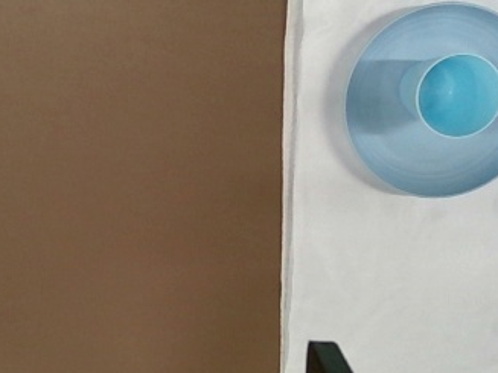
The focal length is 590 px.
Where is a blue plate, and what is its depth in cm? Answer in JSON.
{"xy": [424, 162], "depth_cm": 61.7}
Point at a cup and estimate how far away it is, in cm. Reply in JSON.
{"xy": [454, 92], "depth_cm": 58.1}
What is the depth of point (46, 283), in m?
0.678
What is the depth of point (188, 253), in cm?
66.2
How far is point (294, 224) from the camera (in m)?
0.647
